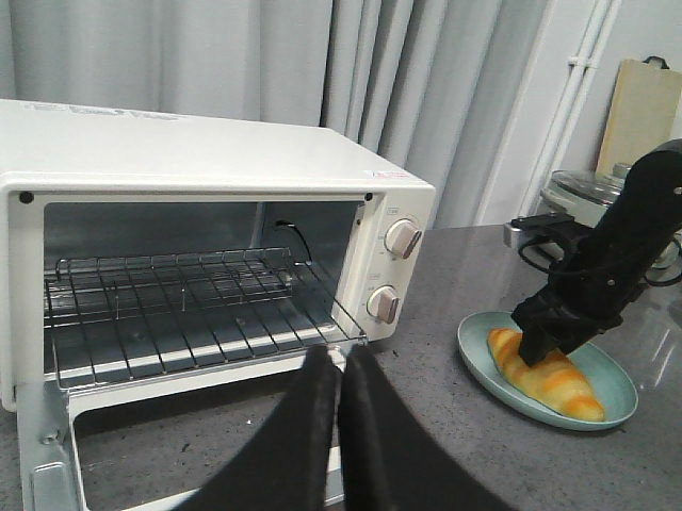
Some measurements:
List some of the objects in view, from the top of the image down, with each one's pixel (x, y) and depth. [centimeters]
white toaster oven: [144, 256], 58.6 cm
green plate: [612, 385], 61.6 cm

